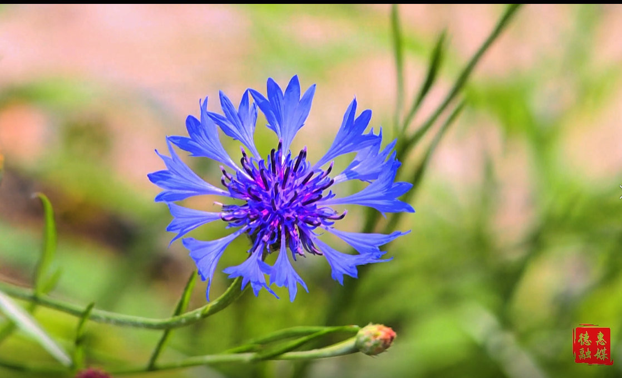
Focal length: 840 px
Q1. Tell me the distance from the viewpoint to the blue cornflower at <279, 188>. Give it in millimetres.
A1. Roughly 142 millimetres from the viewpoint.

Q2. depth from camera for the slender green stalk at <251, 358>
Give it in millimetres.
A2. Around 140 millimetres.

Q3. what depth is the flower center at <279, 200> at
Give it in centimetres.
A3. The depth is 14.0 centimetres.

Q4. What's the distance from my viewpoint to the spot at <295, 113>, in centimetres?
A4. 14.1 centimetres, roughly.

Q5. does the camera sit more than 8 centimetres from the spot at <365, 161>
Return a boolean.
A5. true

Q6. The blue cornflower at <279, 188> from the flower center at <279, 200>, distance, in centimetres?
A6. approx 0.3 centimetres

